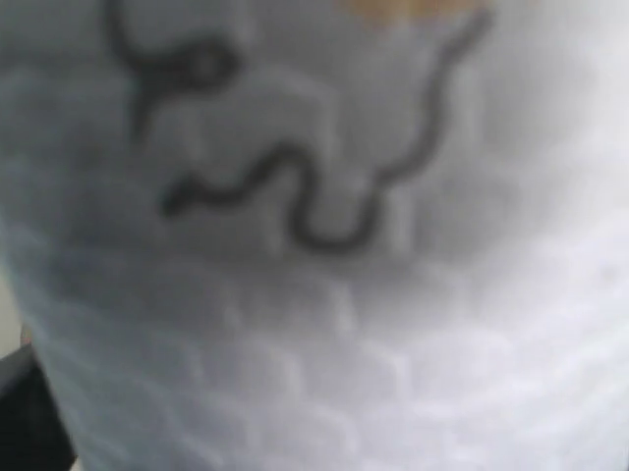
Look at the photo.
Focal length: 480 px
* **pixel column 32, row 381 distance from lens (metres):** 0.09
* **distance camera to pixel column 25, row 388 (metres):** 0.08
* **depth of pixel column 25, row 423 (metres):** 0.09
